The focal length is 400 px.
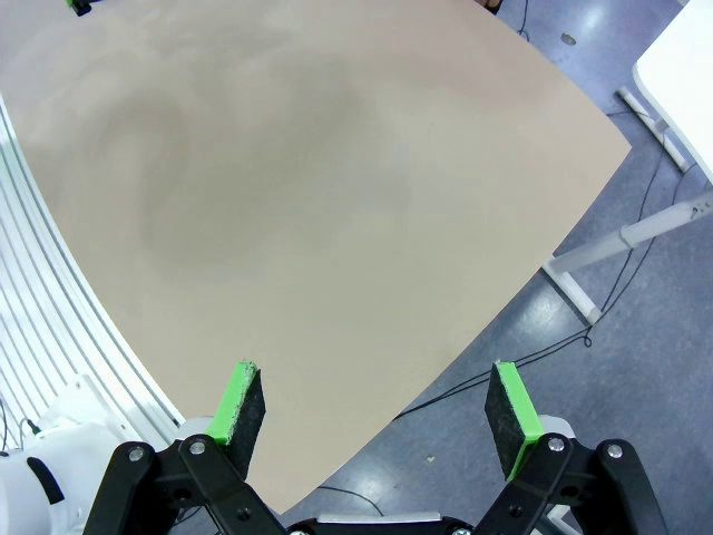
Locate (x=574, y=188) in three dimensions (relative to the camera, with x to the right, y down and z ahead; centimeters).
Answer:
(24.5, -9.8, 41.1)

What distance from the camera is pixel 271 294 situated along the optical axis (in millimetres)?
377

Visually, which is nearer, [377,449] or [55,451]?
[55,451]

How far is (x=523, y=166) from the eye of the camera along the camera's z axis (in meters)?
0.412

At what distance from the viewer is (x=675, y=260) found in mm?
1330

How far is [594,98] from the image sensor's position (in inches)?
56.81

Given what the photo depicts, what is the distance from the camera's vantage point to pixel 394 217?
15.55 inches

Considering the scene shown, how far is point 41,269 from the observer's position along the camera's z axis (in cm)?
51.7

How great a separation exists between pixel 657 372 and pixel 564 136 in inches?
53.35

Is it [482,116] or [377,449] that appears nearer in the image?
[482,116]

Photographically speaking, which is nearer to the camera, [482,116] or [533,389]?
[482,116]

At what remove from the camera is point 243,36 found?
432 millimetres

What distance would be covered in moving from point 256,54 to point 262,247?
0.243 m

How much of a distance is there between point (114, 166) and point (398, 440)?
1103mm

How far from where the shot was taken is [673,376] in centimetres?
124.8

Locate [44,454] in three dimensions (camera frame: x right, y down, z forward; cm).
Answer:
(-35.9, 20.5, 33.0)

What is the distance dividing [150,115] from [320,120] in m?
0.204

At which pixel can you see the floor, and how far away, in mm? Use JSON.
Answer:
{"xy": [624, 333], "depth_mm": 1272}
